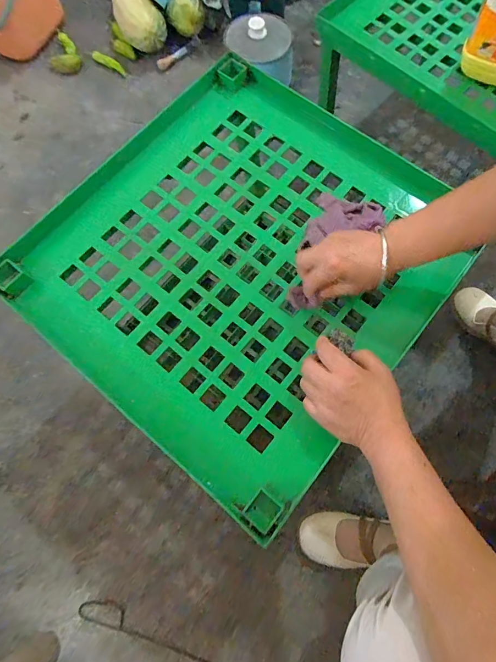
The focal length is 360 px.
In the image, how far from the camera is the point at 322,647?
2.292 ft

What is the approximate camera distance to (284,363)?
18.32 inches

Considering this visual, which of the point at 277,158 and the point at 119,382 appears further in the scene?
the point at 277,158

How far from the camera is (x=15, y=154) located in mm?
1096

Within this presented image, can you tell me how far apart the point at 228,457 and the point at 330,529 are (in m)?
0.38

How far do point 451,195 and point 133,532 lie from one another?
83.1 centimetres

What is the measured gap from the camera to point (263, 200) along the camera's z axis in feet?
1.75

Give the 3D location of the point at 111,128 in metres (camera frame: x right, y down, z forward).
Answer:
(-0.359, -0.564, 1.059)

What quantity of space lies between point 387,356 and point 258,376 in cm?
17.0

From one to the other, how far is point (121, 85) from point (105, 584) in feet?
4.10

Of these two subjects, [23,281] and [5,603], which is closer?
[23,281]

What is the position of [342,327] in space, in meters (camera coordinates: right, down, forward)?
(0.131, -0.006, 0.465)

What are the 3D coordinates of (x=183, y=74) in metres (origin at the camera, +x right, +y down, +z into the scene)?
(-0.173, -0.759, 1.090)

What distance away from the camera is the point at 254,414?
458 mm

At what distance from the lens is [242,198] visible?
0.54 meters

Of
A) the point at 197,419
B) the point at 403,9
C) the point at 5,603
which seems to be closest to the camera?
the point at 197,419

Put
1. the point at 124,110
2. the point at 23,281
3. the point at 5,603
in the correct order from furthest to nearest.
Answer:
the point at 124,110
the point at 5,603
the point at 23,281

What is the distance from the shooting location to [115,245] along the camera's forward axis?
54.8cm

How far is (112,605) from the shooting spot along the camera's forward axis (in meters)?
0.76

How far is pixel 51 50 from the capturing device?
1.15 metres

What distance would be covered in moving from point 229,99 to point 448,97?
36.3 centimetres

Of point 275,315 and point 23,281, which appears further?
point 23,281

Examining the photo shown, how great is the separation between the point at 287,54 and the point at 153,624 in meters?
1.29
